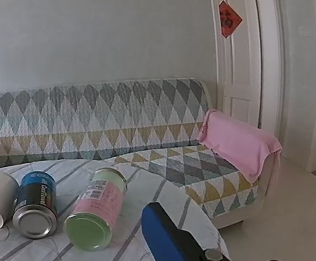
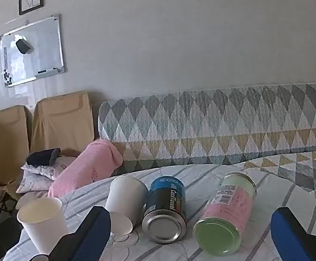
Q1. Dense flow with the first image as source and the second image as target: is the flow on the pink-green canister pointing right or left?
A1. Right

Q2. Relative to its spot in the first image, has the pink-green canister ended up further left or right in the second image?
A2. Right

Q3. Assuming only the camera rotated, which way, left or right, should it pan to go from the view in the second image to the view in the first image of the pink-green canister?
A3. Right

